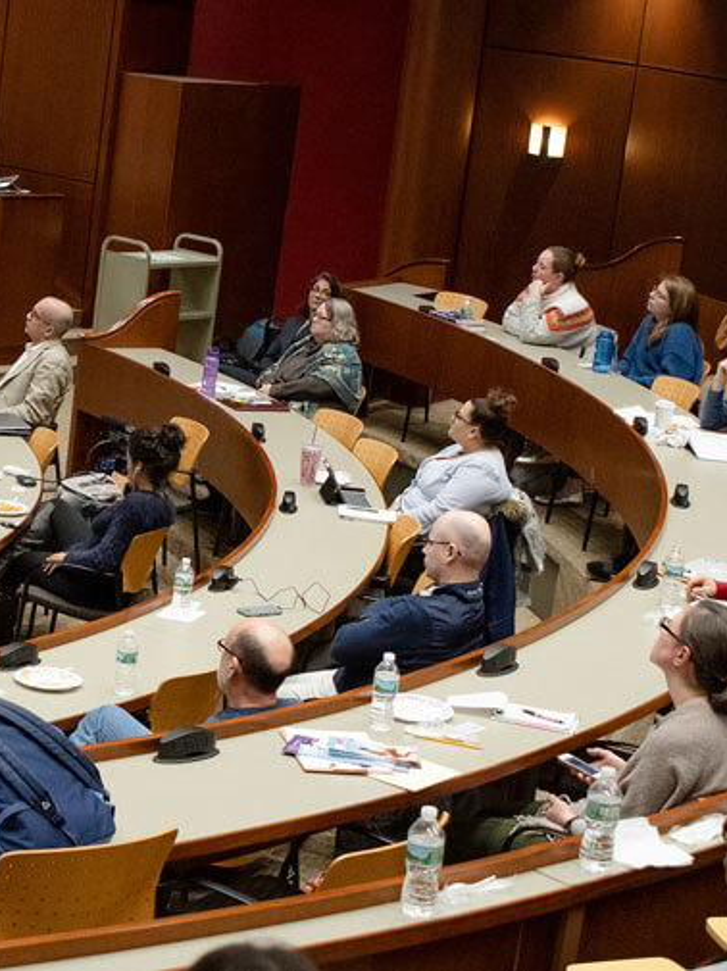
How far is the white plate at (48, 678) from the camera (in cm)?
512.9
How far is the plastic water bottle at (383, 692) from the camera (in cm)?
478.1
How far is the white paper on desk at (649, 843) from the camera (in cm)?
378.7
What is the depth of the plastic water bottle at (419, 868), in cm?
349.8
